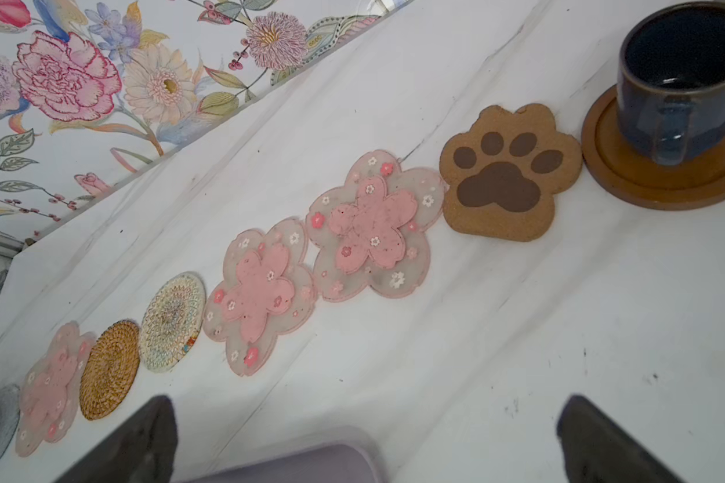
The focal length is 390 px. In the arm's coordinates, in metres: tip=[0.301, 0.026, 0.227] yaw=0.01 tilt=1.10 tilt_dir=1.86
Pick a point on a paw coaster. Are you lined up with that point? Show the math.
Paw coaster: at (507, 163)
Going straight down, the gripper lands at: (516, 439)
Gap right in the image: about 0.034 m (measured parallel to the ground, though from here the point appears left of the landing spot)
Gap up in the image: about 0.191 m
Image right, in the arm's axes = (cos(yaw), sin(yaw)) = (cos(0.01), sin(0.01)) = (1.000, 0.010)
Image up, in the arm's axes = (-sin(yaw), cos(yaw)) = (-0.010, 1.000)
Move = gap right * image right + gap up * image up = 0.034 * (1.000, 0.010) + 0.191 * (-0.010, 1.000) = (0.032, 0.191) m
Target = tip + move = (0.301, 0.026) + (0.032, 0.191) = (0.333, 0.217) m
Distance to move = sqrt(0.032^2 + 0.191^2) = 0.194 m
Lined up (within 0.02 m)? 0.194 >= 0.02, so no
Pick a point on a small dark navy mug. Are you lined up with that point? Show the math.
Small dark navy mug: at (688, 61)
Going straight down, the gripper lands at: (516, 439)
Gap right in the image: about 0.158 m
Gap up in the image: about 0.192 m
Image right, in the arm's axes = (cos(yaw), sin(yaw)) = (cos(0.01), sin(0.01)) = (1.000, 0.010)
Image up, in the arm's axes = (-sin(yaw), cos(yaw)) = (-0.010, 1.000)
Move = gap right * image right + gap up * image up = 0.158 * (1.000, 0.010) + 0.192 * (-0.010, 1.000) = (0.156, 0.194) m
Target = tip + move = (0.301, 0.026) + (0.156, 0.194) = (0.457, 0.220) m
Distance to move = sqrt(0.156^2 + 0.194^2) = 0.249 m
Lined up (within 0.02 m)? 0.249 >= 0.02, so no
